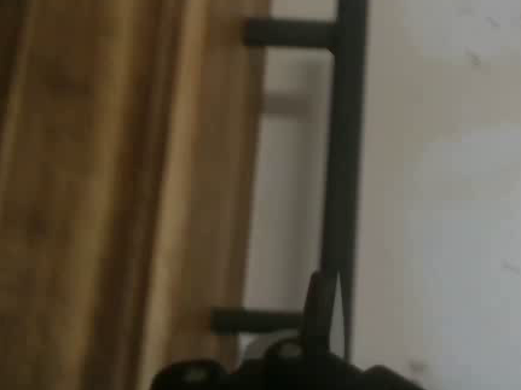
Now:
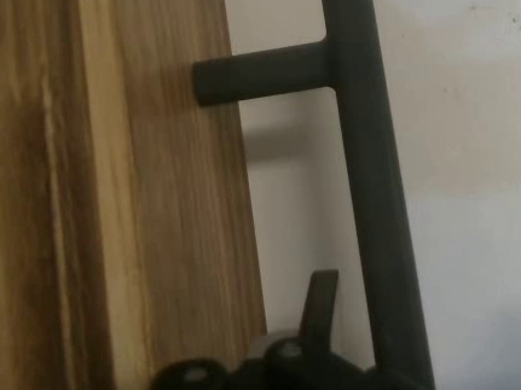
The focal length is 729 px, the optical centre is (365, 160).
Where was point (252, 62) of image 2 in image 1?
[284, 25]
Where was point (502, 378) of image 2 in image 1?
[407, 294]
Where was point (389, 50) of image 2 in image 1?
[379, 56]
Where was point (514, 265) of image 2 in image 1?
[432, 218]
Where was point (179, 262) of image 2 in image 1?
[214, 119]
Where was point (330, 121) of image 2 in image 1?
[327, 95]
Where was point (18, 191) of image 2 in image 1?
[144, 34]
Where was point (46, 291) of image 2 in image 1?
[147, 89]
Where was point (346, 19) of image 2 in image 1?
[350, 10]
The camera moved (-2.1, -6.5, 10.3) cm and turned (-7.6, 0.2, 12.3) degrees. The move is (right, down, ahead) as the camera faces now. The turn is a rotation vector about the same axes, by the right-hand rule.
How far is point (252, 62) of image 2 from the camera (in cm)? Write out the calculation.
Same point in image 1: (284, 25)
Lens distortion: small
With the camera's turn undone = (284, 25) rotated by (7.6, -0.2, -12.3) degrees = (240, -56)
Parallax in y = -56 - 62 = -118 px
Pixels from centre = -56 - 160 = -216 px
Depth = (focal length × move down - pixels from centre × move ahead) / parallax = (729 × (-6.5) - (-216) × 10.3) / (-118) = (-4738.5 - (-2224.8)) / (-118) = -2513.7 / (-118) = 21.3 cm
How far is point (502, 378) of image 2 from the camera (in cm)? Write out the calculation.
Same point in image 1: (407, 294)
Lens distortion: small
With the camera's turn undone = (407, 294) rotated by (7.6, -0.2, -12.3) degrees = (421, 185)
Parallax in y = 185 - 378 = -193 px
Pixels from centre = 185 - 160 = 25 px
Depth = (focal length × move down - pixels from centre × move ahead) / parallax = (729 × (-6.5) - 25 × 10.3) / (-193) = (-4738.5 - 257.5) / (-193) = -4996 / (-193) = 25.9 cm
